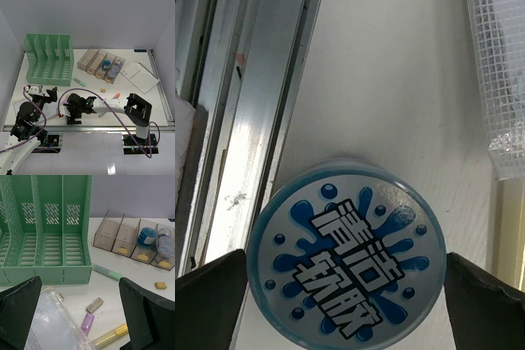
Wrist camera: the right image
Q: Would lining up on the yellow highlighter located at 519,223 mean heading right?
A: yes
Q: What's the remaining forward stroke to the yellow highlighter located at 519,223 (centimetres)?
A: Looks like 3.0 centimetres.
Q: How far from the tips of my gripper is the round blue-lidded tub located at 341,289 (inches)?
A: approx 0.8 inches
